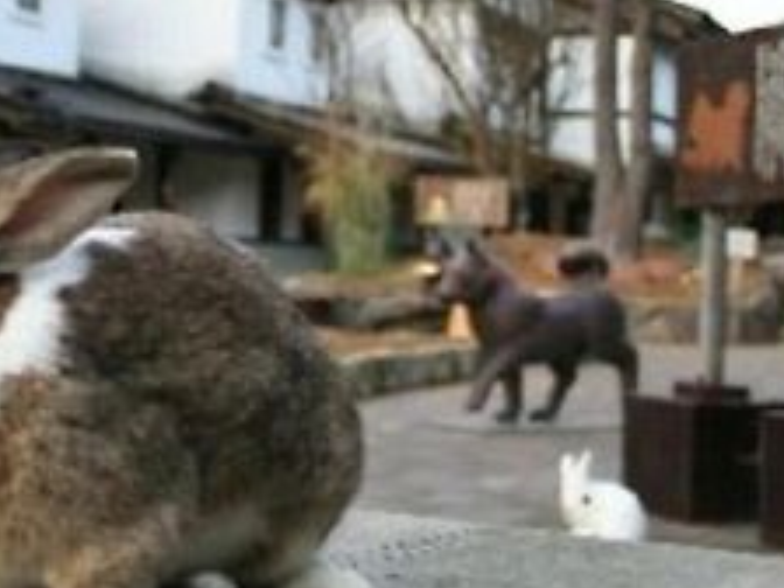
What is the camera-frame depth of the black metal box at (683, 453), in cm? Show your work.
Edge pixels: (693, 382), (693, 524)
Real size across the line of sight ~ 27.4 cm
Apparent size = 524 - 382 = 142 px
Focal length ~ 1590 px
Distance from the camera = focal length * real size / apparent size = 1590 * 27.4 / 142 = 306.8 cm
